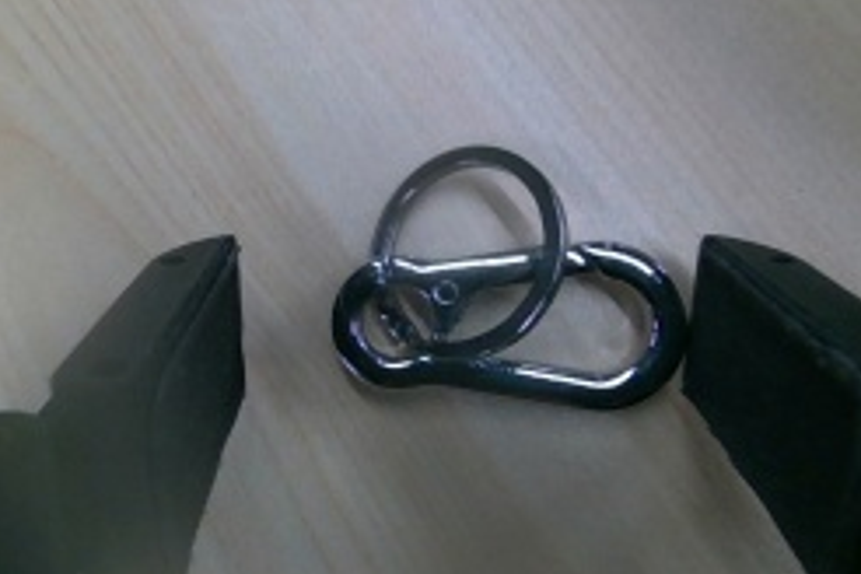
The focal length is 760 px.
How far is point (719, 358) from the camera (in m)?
0.08
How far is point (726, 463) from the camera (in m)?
0.11
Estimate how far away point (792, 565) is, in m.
0.10
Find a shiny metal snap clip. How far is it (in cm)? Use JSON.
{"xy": [439, 358], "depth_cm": 10.7}
